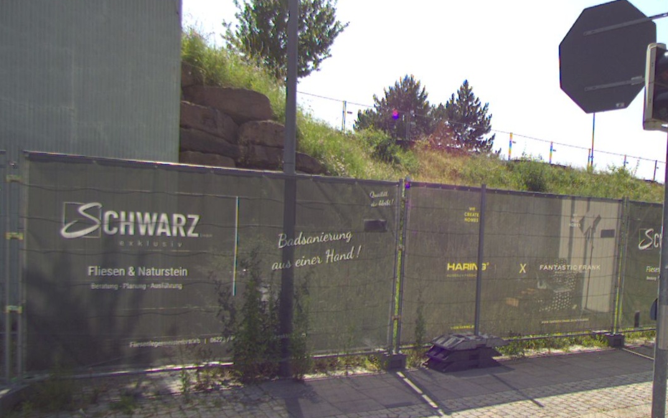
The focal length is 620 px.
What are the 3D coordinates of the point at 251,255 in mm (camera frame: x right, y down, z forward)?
(-763, 434, 6026)

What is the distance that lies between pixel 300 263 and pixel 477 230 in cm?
214

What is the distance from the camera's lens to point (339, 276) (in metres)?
6.32

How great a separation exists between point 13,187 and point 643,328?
305 inches

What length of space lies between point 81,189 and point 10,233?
0.62m

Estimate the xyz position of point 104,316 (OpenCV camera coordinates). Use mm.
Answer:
(-1924, 893, 5500)

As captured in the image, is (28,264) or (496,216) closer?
(28,264)

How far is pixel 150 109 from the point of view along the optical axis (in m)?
9.54

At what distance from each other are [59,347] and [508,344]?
4.73m

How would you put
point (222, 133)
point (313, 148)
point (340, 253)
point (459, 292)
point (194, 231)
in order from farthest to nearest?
point (313, 148)
point (222, 133)
point (459, 292)
point (340, 253)
point (194, 231)

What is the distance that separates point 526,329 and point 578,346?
0.95 metres

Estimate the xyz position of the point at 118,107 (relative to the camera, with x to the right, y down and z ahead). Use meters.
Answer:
(-2.99, -1.35, 9.33)

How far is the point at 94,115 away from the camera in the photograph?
919 centimetres

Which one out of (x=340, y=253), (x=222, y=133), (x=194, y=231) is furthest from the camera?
(x=222, y=133)

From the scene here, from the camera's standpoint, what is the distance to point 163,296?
18.7 feet

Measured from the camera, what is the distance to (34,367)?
5.22 metres

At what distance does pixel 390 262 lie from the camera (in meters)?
6.54

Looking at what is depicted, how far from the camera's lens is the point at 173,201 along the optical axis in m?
5.73

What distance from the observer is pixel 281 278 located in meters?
6.11

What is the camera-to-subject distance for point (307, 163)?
38.0 ft

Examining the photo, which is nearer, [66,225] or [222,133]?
[66,225]

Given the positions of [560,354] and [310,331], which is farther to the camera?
[560,354]

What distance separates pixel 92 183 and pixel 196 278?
115 centimetres
